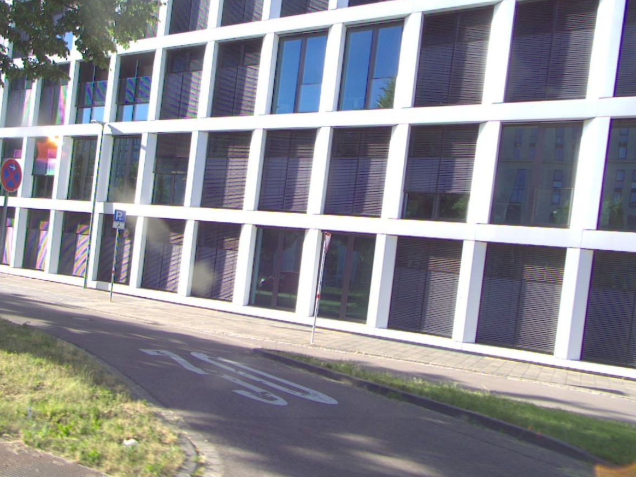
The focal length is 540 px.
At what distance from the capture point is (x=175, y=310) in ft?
61.1

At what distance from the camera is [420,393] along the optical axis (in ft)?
28.0

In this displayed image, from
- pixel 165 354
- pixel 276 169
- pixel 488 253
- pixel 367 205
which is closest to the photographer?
pixel 165 354

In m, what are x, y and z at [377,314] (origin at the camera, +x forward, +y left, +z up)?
(17.47, -1.87, -2.36)

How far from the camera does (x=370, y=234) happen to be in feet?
58.7

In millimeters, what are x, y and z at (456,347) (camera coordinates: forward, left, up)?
(16344, -4083, -3142)

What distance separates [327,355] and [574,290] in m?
7.16

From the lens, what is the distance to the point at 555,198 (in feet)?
52.5

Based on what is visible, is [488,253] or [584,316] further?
[488,253]

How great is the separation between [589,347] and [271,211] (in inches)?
427

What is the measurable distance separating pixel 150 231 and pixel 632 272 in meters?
16.9

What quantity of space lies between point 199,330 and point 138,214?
9.58 meters

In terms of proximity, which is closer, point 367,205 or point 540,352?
point 540,352

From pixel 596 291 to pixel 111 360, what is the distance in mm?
12910

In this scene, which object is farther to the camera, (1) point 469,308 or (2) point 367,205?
(2) point 367,205

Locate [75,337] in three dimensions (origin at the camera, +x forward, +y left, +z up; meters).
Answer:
(9.87, 4.69, -1.82)

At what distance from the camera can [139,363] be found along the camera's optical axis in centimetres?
809

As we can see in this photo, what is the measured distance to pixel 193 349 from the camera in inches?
418

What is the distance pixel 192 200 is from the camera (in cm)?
2114

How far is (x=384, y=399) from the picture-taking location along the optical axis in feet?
27.2

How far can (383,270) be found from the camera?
57.6 ft

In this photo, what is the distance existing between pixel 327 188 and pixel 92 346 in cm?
1142

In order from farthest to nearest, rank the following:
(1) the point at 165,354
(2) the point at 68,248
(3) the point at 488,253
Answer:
(2) the point at 68,248 → (3) the point at 488,253 → (1) the point at 165,354
